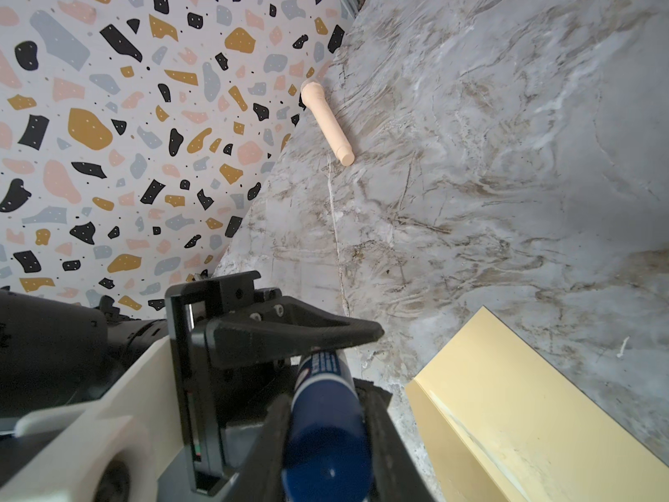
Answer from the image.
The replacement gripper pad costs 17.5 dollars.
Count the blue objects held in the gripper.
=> There is one blue object in the gripper.
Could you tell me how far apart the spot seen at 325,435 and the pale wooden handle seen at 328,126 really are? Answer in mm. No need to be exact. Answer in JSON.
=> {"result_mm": 517}
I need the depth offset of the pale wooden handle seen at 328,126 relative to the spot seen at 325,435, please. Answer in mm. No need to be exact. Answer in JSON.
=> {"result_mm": 446}
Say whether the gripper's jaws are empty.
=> No, they aren't.
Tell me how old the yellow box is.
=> Can't tell from the photo.
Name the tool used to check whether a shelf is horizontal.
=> A spirit level.
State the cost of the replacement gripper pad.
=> The replacement gripper pad costs 17.5 dollars.
